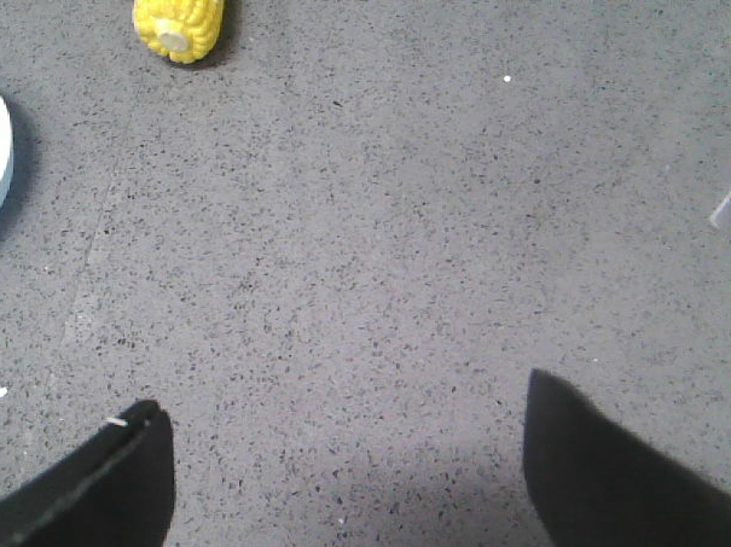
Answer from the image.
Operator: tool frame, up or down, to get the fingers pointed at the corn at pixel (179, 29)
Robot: Up.
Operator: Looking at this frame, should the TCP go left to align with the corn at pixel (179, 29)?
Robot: Yes.
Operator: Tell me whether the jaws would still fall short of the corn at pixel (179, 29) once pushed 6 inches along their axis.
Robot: Yes.
